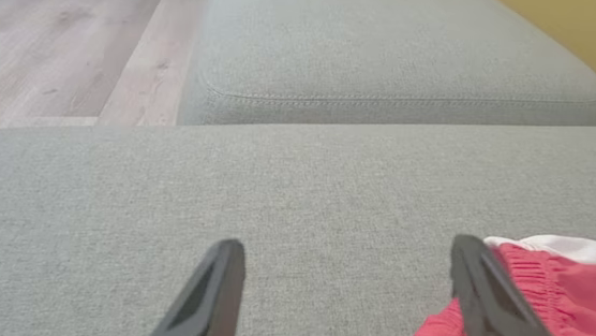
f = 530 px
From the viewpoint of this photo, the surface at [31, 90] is 140.7 cm away.
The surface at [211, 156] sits 39.4 cm from the camera.
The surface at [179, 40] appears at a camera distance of 181.3 cm.
